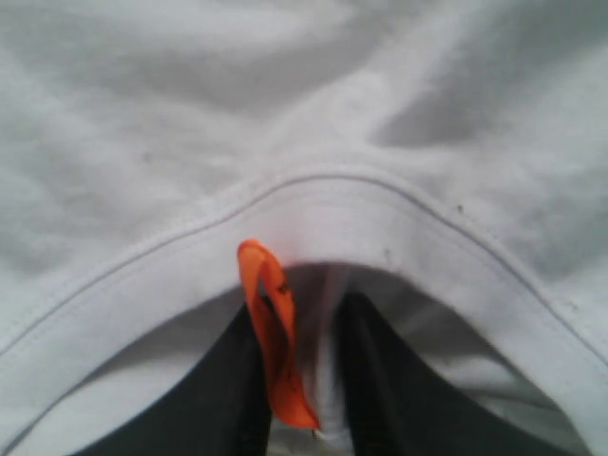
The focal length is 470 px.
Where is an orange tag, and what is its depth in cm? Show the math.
Location: (273, 332)
Opposite edges: (256, 239), (298, 426)
Span in pixels = √((298 - 256)² + (426 - 239)²) = 192 px
True span ≈ 4.4 cm
Depth = focal length × true span / span in pixels = 470 × 4.4 / 192 = 10.8 cm
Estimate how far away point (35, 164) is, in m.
0.11
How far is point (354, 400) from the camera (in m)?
0.11
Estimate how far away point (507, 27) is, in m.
0.10
